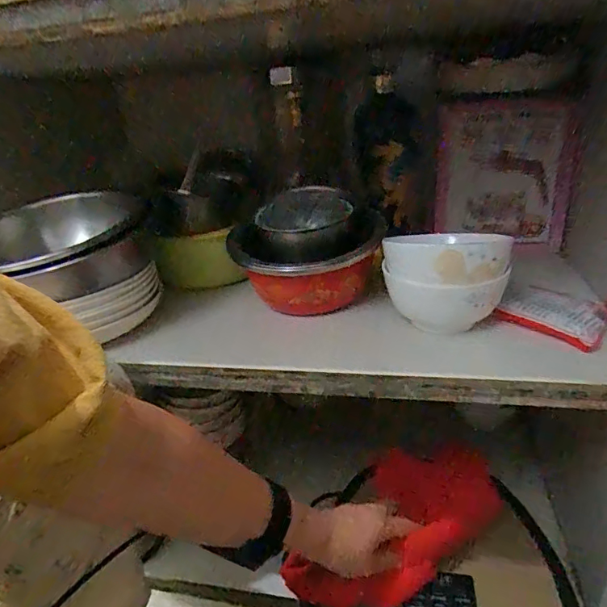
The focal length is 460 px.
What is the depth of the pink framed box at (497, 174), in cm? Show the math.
Edges: (517, 98), (518, 243)
Physical span ≈ 21.4 cm
Apparent span = √((518 - 517)² + (243 - 98)²) = 145 px
Depth = focal length × physical span / apparent span = 460 × 21.4 / 145 = 67.9 cm
